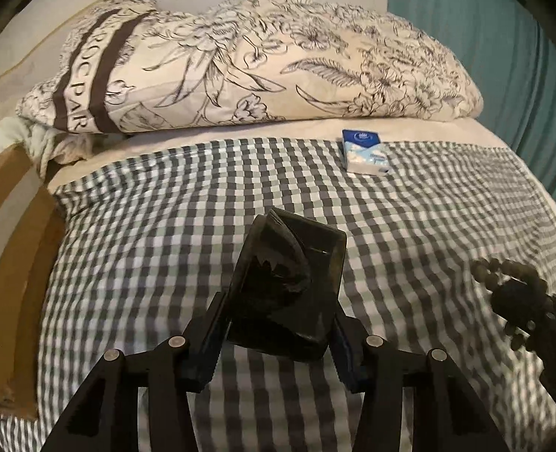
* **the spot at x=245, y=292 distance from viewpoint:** 9 cm.
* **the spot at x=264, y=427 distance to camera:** 10 cm.
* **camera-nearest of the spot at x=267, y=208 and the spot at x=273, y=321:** The spot at x=273, y=321.
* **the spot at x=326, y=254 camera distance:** 11 cm.
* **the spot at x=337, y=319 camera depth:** 9 cm.
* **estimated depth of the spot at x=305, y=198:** 23 cm.
